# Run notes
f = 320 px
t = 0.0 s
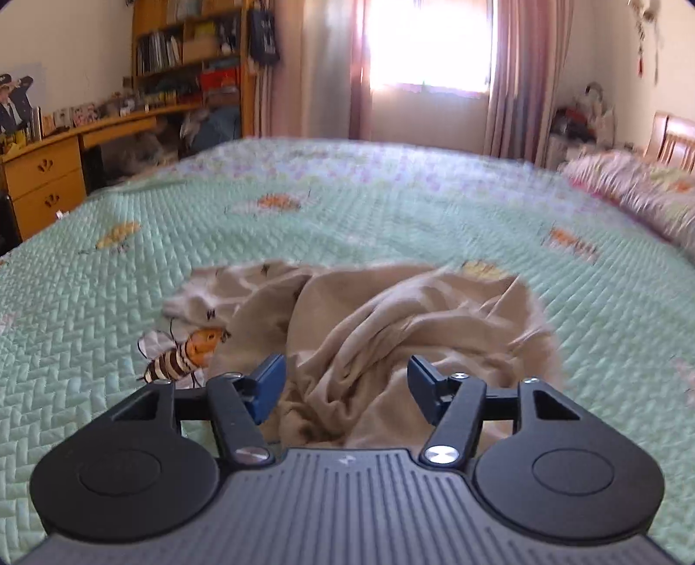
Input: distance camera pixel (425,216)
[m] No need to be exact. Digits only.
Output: 0.57
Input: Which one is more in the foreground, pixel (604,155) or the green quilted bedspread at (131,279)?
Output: green quilted bedspread at (131,279)
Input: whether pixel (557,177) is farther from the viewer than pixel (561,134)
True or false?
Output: False.
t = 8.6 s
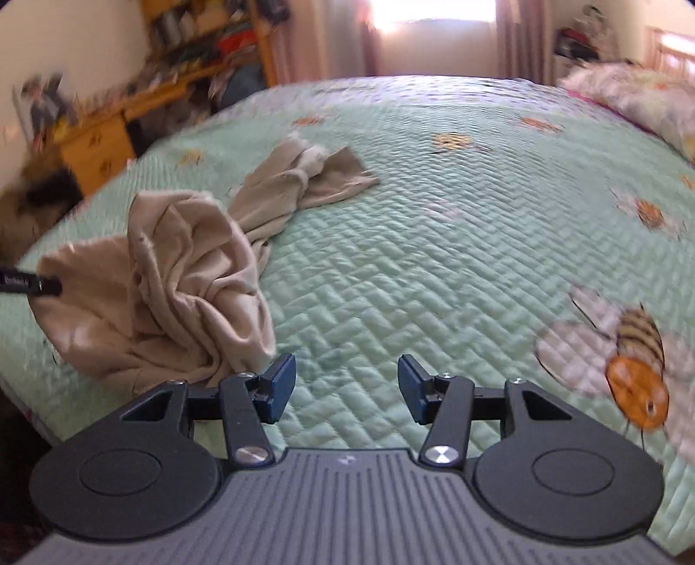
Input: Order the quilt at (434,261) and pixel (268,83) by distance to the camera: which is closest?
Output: quilt at (434,261)
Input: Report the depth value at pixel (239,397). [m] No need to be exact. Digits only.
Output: 0.08
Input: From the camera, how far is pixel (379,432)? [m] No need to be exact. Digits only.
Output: 0.17
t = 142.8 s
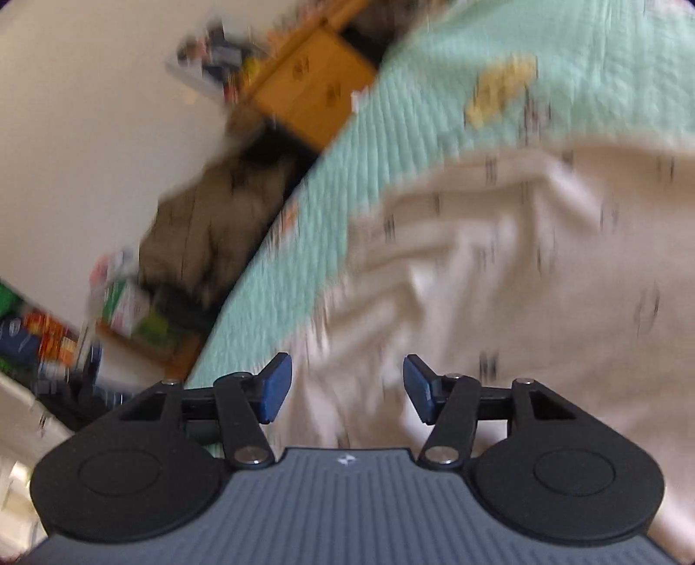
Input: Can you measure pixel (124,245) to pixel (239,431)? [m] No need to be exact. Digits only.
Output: 1.62
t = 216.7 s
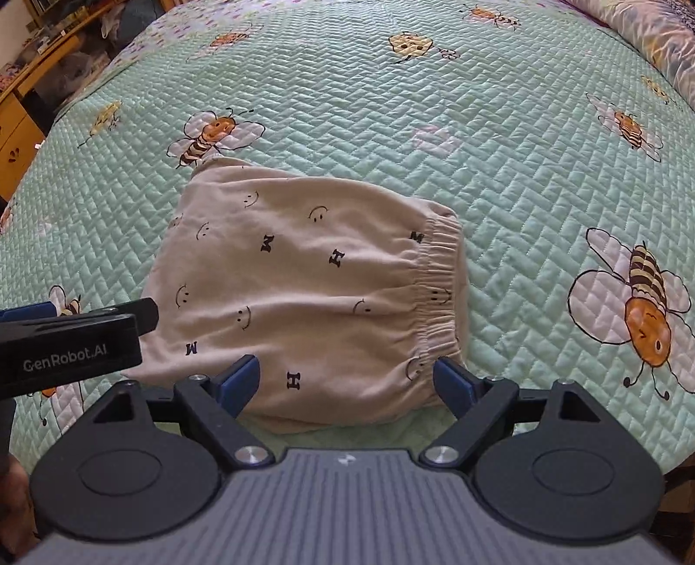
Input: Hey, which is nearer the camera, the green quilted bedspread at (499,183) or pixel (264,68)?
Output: green quilted bedspread at (499,183)
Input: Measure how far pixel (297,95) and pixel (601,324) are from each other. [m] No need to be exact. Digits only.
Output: 0.41
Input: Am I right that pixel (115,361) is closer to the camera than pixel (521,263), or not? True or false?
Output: True.
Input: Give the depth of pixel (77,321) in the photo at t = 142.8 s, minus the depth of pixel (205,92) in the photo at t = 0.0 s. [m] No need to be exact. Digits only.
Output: -0.49
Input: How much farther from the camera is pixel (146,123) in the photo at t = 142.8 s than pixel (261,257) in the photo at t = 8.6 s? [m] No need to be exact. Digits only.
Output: 0.89
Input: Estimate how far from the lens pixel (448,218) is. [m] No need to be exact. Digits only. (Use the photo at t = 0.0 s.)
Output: 0.57
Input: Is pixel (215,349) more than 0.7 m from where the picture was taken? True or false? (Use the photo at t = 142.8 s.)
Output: False.
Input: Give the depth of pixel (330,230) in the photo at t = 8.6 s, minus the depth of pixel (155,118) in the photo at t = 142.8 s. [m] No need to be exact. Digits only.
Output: -0.87
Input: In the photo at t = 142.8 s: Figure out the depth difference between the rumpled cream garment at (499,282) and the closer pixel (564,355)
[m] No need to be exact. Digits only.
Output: 0.04
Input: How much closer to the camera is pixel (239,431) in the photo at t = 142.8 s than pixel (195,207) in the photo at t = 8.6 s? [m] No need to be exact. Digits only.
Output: 0.12
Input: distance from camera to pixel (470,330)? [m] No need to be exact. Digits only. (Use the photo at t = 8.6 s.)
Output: 0.22
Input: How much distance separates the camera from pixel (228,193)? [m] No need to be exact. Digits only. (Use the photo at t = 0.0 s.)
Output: 0.66
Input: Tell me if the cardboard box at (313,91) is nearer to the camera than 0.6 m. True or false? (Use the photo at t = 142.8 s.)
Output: False.
